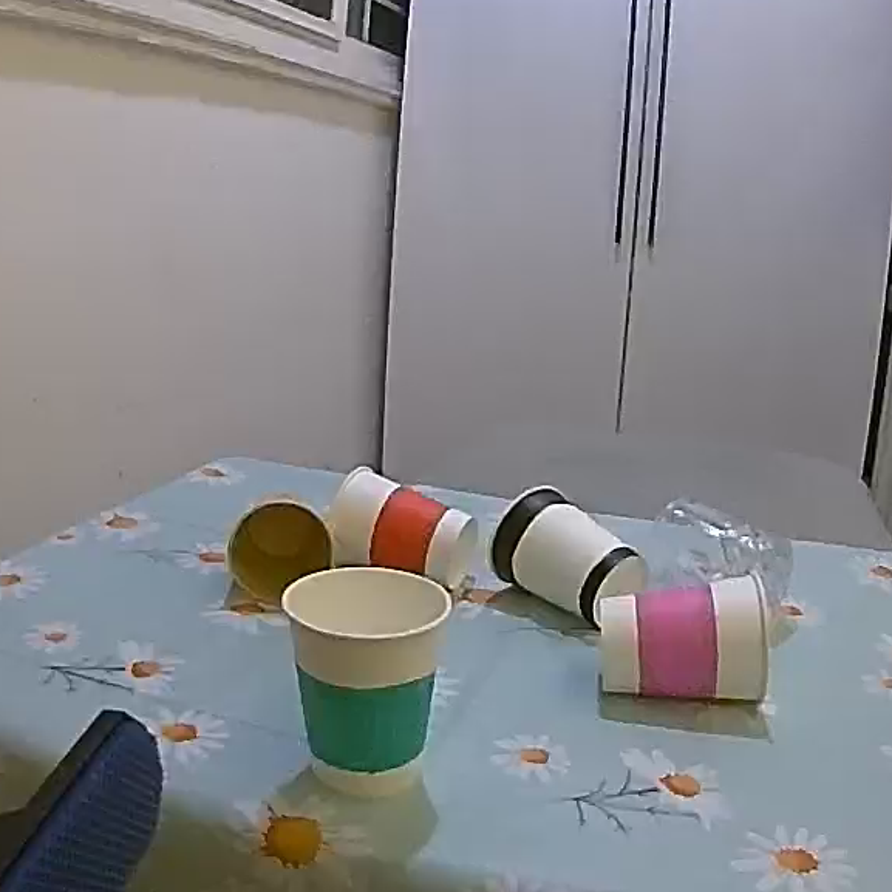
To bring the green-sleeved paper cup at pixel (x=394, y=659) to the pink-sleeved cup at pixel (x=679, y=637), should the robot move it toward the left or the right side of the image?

right

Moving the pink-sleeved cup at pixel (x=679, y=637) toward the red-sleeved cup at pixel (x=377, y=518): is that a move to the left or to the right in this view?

left

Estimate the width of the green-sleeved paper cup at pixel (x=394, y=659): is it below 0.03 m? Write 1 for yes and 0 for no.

0

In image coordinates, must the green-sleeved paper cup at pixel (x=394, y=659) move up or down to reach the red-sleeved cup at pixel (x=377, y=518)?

up

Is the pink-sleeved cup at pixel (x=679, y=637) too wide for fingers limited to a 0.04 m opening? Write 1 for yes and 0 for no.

1

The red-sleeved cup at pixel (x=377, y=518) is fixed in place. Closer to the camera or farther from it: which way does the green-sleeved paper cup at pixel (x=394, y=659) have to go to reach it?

farther

